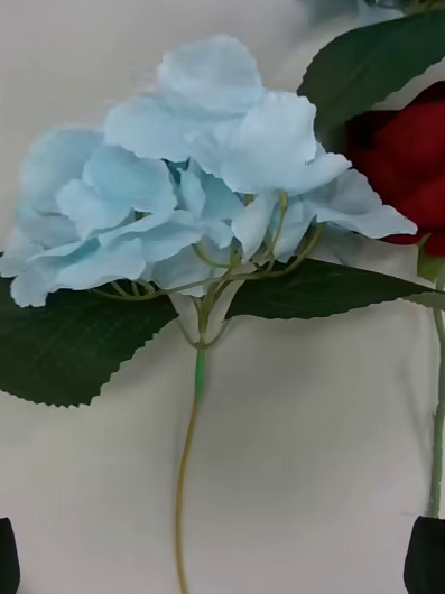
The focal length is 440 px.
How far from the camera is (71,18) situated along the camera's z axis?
7.80 inches

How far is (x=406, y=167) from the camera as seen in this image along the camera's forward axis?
202mm

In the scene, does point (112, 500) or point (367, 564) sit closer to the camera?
point (112, 500)

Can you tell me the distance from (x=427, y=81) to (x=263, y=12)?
0.105m

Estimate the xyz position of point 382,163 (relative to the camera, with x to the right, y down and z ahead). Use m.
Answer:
(0.075, -0.063, 0.209)

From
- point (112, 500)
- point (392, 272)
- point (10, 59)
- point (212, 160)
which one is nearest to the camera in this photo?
point (212, 160)

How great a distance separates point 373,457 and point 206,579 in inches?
5.11

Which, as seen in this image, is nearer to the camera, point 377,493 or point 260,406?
point 260,406

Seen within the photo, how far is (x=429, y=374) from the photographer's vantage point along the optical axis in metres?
0.288

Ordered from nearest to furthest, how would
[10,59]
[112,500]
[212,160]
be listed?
1. [212,160]
2. [10,59]
3. [112,500]

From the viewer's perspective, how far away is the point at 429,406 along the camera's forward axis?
0.292 meters

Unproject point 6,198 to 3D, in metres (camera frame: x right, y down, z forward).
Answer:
(-0.099, -0.045, 0.200)

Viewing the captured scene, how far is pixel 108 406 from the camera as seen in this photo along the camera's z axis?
226 mm

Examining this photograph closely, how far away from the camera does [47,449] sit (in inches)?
8.65

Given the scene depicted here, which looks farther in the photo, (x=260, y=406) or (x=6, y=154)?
(x=260, y=406)

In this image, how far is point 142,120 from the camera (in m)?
0.162

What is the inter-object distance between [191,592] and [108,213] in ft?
0.763

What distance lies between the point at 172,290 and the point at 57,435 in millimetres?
103

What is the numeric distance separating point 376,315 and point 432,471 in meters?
0.125

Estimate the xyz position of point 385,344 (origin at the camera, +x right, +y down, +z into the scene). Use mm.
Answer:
(101, 30, 274)

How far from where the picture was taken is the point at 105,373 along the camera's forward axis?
162 mm

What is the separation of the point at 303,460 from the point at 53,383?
0.164 metres

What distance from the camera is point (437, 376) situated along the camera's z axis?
0.951 ft
